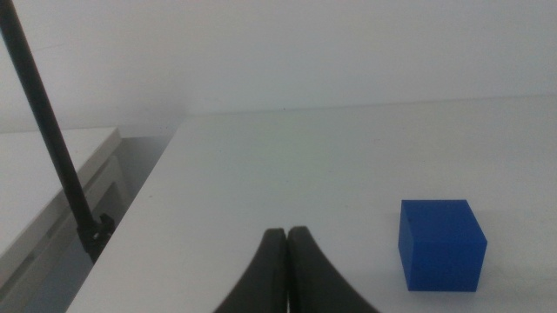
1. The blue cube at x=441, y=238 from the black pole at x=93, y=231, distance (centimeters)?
38.5
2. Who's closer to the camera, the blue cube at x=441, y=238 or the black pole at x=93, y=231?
blue cube
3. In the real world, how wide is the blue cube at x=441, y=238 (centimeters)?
6.5
